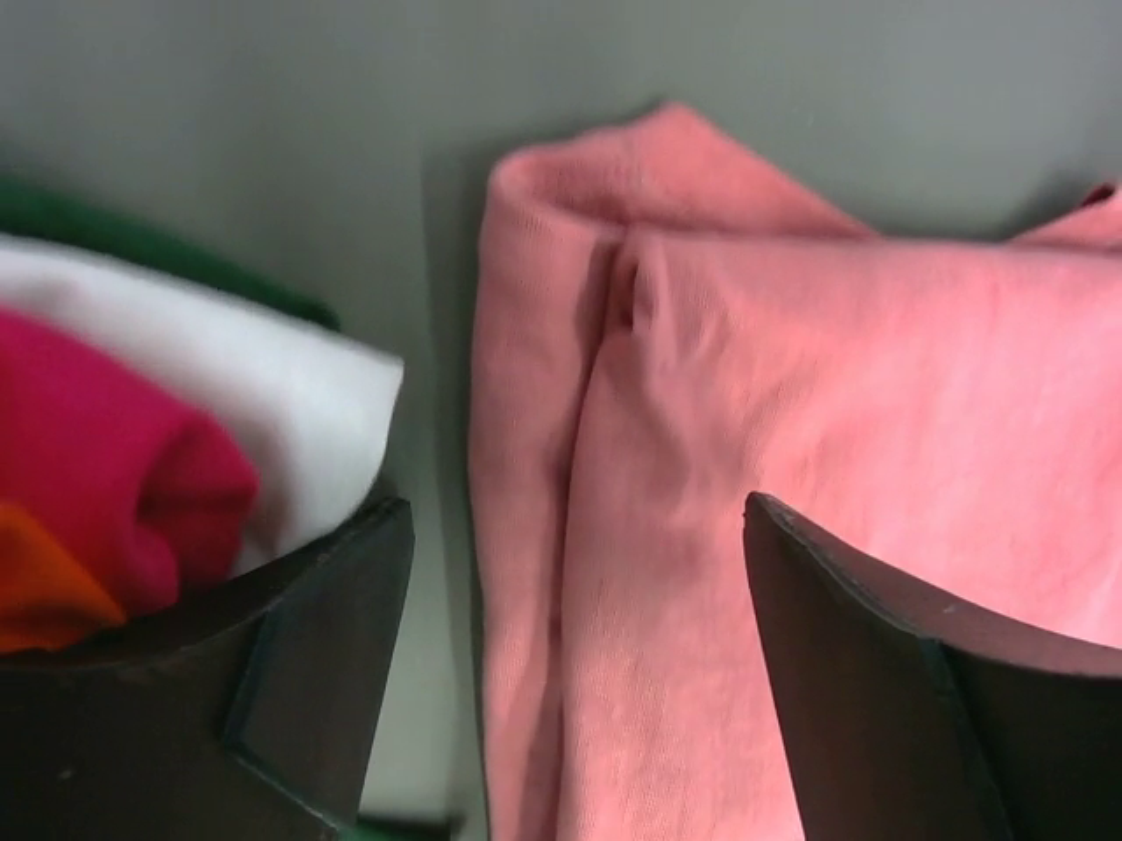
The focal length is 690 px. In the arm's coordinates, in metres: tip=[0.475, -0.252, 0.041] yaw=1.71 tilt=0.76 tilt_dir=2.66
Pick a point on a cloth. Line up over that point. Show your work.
Cloth: pixel (789, 440)
Where the gripper would land: (574, 509)
Error right in the image ≈ 0.044 m
Error up in the image ≈ 0.013 m
Image right, in the arm's axes = (cos(yaw), sin(yaw)) = (cos(1.71), sin(1.71)) = (-0.139, 0.990)
Image up, in the arm's axes = (-sin(yaw), cos(yaw)) = (-0.990, -0.139)
Move = error right · image right + error up · image up = 0.044 · (-0.139, 0.990) + 0.013 · (-0.990, -0.139) = (-0.019, 0.042) m
Target = tip + move = (0.475, -0.252) + (-0.019, 0.042) = (0.456, -0.210) m
Distance to move = √((-0.019)² + 0.042²) = 0.046 m
Lined up before moving (within 0.02 m)? 0.046 ≥ 0.02, so no
